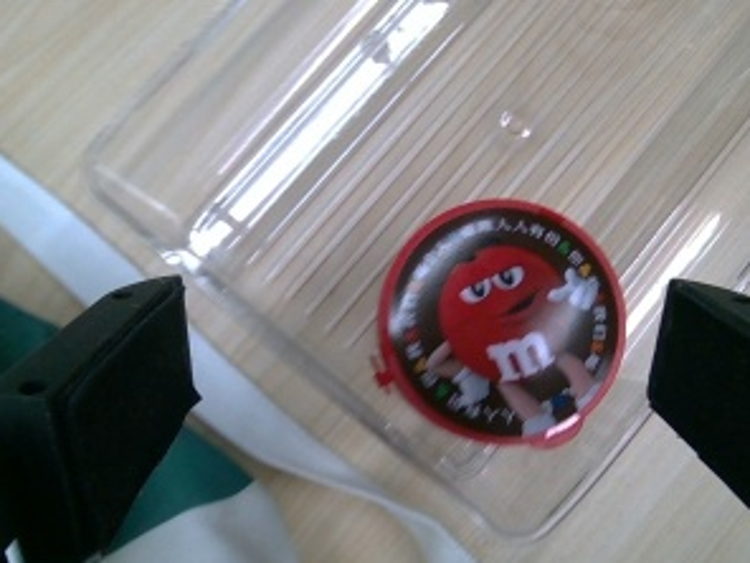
Work out how far the round red candy tin is from the camera's viewpoint. [centimetres] Digits only.
Answer: 14.2
open gripper how much for the round red candy tin? [centimetres] Digits only.
Answer: 6.3
